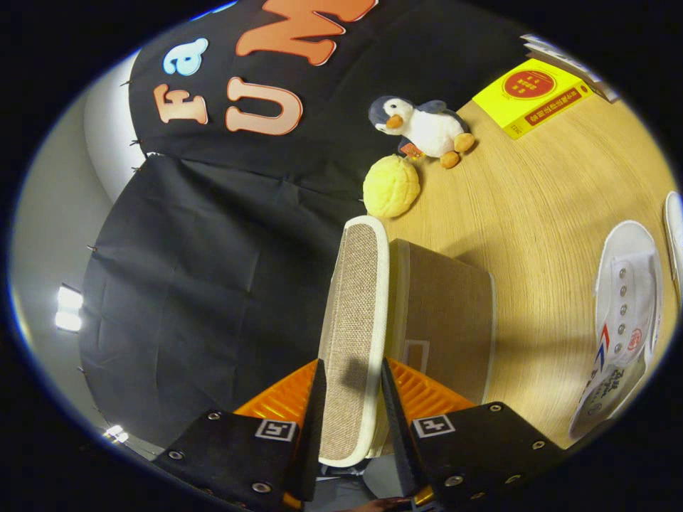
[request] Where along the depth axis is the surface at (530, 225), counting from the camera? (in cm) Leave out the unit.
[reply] 23.3
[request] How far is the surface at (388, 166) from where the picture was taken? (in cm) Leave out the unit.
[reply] 48.6
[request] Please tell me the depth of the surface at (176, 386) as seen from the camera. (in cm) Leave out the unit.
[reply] 66.3
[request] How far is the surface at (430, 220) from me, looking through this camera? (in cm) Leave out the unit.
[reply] 45.5
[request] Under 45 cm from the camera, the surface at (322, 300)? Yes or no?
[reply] No
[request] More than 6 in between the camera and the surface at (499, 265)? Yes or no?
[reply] Yes
